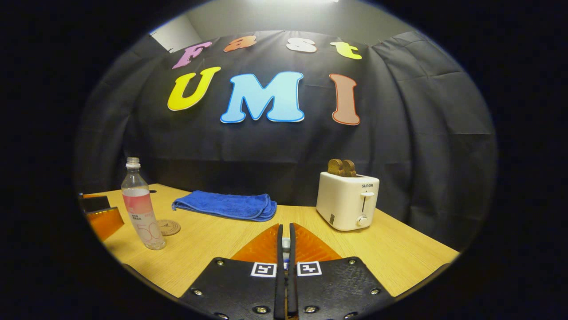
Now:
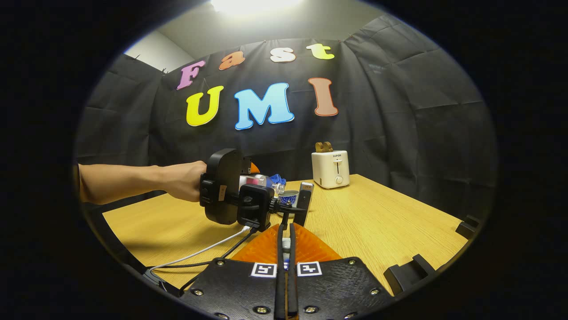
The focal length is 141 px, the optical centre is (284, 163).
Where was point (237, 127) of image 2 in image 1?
[223, 119]
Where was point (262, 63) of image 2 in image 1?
[276, 49]
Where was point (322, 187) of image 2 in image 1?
[334, 228]
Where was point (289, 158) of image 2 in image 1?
[286, 173]
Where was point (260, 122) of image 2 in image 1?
[255, 116]
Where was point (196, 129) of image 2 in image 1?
[174, 114]
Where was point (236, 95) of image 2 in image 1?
[233, 79]
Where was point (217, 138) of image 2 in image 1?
[196, 130]
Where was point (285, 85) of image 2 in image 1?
[299, 75]
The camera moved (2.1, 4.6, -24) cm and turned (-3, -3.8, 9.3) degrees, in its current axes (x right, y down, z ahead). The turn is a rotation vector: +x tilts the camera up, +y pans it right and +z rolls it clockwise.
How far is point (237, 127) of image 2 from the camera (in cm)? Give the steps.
Match in image 1: (223, 119)
Lens distortion: too large to triangulate
Depth by eye ≈ 78.0 cm
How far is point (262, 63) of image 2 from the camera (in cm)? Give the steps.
Match in image 1: (276, 49)
Lens distortion: too large to triangulate
Depth by eye ≈ 78.7 cm
